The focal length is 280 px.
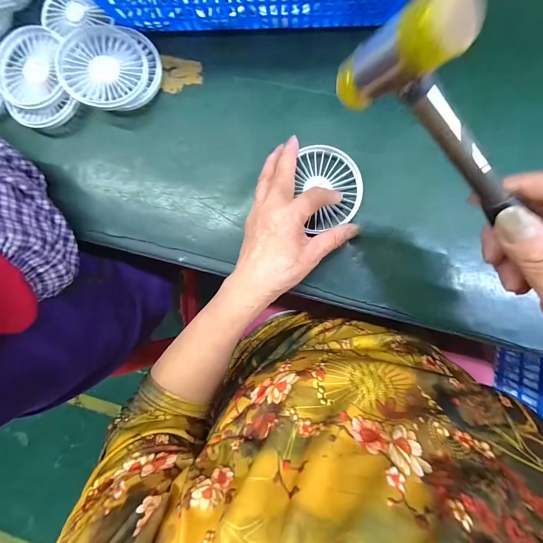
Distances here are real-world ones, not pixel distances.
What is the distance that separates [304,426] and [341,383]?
4.5 centimetres

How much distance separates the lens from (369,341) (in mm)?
319

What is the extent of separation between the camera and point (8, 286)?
24.2 cm

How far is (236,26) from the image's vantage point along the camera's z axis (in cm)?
29.8

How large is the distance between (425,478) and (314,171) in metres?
0.26

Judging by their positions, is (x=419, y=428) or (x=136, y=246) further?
(x=136, y=246)

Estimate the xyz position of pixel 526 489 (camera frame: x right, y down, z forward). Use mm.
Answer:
(146, 125, 160)

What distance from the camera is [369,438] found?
180 millimetres

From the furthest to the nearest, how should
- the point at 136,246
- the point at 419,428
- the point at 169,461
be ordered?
1. the point at 136,246
2. the point at 169,461
3. the point at 419,428

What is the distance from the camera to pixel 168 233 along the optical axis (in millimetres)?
317

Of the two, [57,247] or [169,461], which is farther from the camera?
[57,247]

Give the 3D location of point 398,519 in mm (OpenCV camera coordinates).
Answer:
(63, 123, 138)

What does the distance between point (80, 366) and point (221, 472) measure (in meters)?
0.33

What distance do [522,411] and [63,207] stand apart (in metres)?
0.48

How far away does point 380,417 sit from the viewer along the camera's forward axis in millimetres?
197

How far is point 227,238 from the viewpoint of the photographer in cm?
30.6

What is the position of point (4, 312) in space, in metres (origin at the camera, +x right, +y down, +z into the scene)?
(-0.228, 0.035, 0.238)

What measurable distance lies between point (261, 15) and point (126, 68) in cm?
15.6

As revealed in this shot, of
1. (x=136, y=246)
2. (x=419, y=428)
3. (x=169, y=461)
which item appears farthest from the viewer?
(x=136, y=246)

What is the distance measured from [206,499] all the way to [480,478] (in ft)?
0.52

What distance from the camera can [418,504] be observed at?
0.14m

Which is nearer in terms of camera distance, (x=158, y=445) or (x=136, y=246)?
(x=158, y=445)

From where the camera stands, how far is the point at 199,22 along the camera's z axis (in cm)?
29.6
